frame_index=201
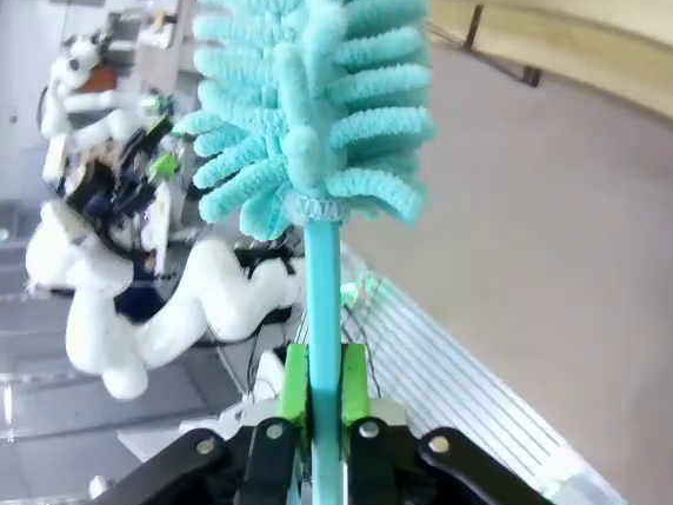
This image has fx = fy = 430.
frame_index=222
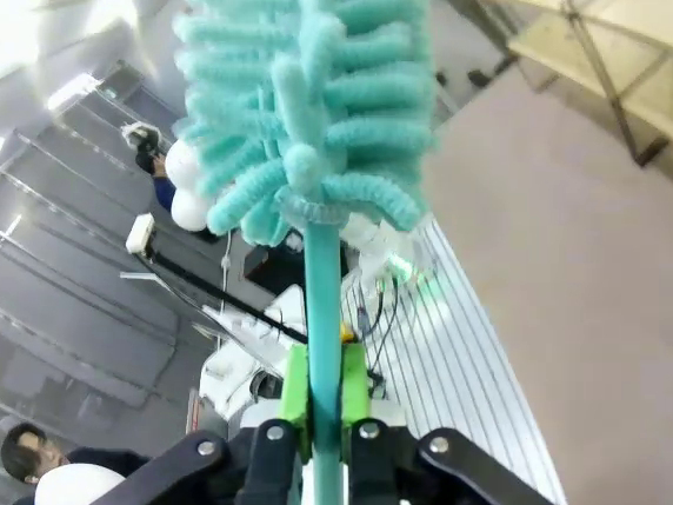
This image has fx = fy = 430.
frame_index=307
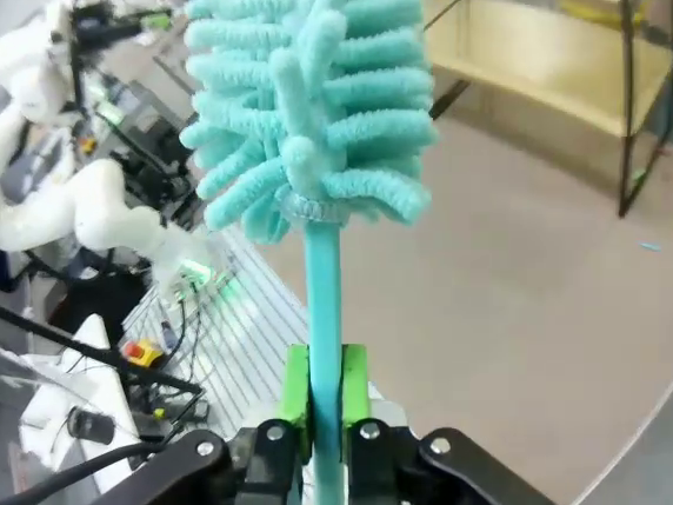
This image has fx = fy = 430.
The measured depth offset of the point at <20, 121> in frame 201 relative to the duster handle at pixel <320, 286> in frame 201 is 4502 millimetres.
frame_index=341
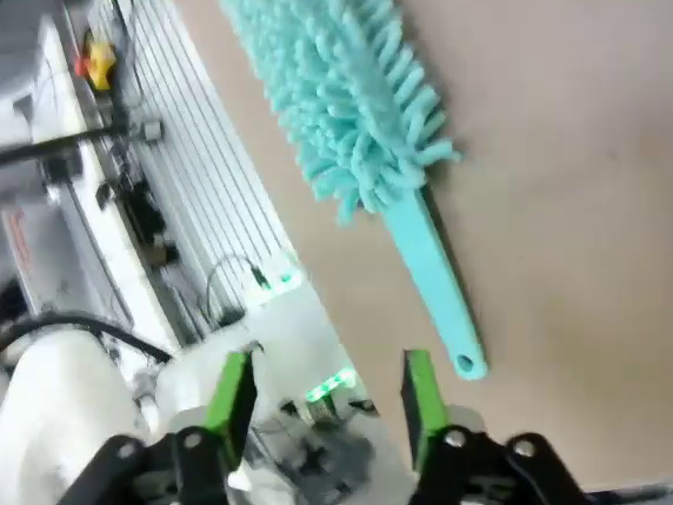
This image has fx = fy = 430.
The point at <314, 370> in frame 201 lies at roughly 122 millimetres from the camera.
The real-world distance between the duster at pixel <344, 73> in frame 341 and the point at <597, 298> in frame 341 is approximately 198 millimetres.
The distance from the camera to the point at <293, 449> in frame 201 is 93 millimetres.
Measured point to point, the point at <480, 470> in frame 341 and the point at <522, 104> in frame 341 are 196 millimetres apart.
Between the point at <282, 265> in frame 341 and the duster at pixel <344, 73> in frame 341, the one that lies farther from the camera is the point at <282, 265> in frame 341.
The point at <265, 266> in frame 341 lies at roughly 653 millimetres from the camera.
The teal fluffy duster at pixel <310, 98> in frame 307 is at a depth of 92 millimetres.
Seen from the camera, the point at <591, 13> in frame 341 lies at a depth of 167 millimetres.
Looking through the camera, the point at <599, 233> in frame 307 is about 517 millimetres away.
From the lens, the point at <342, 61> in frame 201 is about 97 millimetres away.
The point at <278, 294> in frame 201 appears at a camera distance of 956 millimetres.
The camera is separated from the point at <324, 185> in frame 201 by 104 millimetres.
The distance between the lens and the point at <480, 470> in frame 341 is 85 millimetres.
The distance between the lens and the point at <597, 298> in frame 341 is 215 millimetres.
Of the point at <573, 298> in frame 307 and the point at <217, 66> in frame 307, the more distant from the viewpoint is the point at <573, 298> in frame 307.
